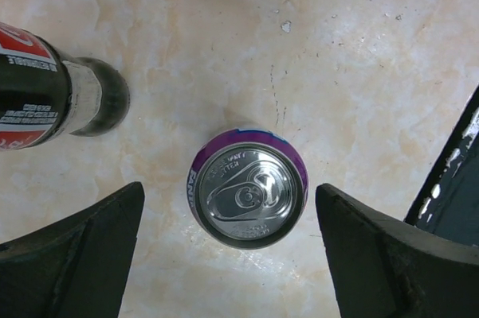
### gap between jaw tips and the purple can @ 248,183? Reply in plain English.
My estimate: 1.0 centimetres.

